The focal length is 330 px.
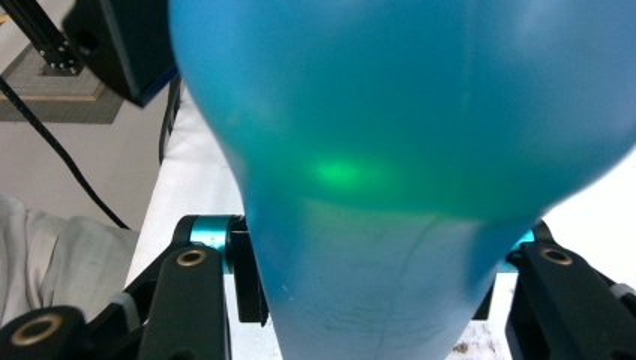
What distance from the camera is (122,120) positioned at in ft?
4.14

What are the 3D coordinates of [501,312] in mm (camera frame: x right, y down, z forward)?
(130, 94, 228)

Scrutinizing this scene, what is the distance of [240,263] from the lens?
0.288ft

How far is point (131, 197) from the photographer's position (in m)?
1.07

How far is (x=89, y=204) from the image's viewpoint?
107.8 centimetres

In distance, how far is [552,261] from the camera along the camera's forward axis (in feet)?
0.22

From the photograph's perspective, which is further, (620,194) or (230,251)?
(620,194)

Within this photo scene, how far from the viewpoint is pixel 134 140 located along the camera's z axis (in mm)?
1206

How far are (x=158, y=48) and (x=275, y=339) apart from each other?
0.689ft

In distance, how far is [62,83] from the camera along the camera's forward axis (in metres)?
1.34

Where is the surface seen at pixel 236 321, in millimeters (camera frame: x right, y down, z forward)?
(-57, 100, 229)

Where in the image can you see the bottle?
[390, 150]

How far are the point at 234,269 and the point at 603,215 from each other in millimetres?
319

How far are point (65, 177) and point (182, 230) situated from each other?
4.448ft

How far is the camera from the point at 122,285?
14.08 inches

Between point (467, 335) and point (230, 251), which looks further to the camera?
point (467, 335)

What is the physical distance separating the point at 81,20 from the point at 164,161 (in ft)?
0.92

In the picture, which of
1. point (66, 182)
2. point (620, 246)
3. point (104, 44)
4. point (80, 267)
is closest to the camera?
point (104, 44)
